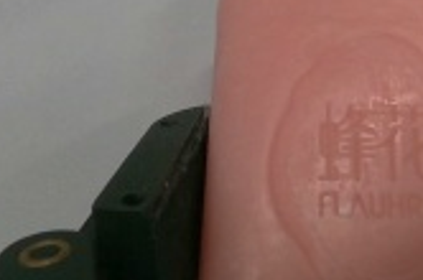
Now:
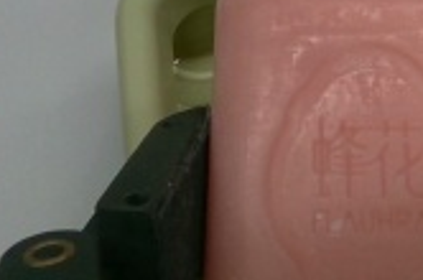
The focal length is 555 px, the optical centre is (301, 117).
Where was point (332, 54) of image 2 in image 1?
moved
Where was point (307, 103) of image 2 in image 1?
moved
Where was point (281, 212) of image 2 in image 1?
moved
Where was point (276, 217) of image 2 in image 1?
moved
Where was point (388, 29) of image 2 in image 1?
moved
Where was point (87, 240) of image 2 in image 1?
on the gripper
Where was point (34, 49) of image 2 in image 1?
out of view
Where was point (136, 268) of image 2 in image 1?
on the gripper
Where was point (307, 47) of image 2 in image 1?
moved
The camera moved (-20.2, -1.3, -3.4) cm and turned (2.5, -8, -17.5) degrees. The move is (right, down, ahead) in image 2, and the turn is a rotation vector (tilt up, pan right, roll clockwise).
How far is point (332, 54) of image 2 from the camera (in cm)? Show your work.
Match in image 1: it moved, so can't triangulate
Depth ~ 8.0 cm
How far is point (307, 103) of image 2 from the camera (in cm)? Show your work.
Match in image 1: it moved, so can't triangulate
Depth ~ 7.8 cm
